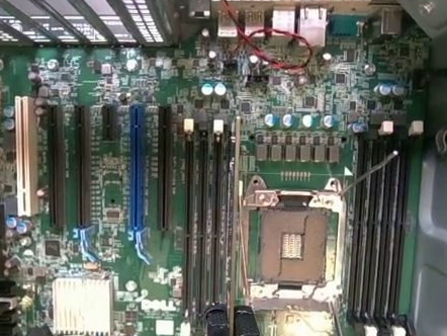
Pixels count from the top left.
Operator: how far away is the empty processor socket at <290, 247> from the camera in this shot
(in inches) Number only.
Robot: 11.7
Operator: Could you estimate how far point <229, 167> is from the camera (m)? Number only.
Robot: 0.290
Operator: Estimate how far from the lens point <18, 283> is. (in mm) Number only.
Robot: 293
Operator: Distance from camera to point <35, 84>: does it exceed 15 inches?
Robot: No
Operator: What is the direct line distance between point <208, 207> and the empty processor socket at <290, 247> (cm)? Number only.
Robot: 6.7
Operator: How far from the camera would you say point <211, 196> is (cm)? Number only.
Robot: 29.3
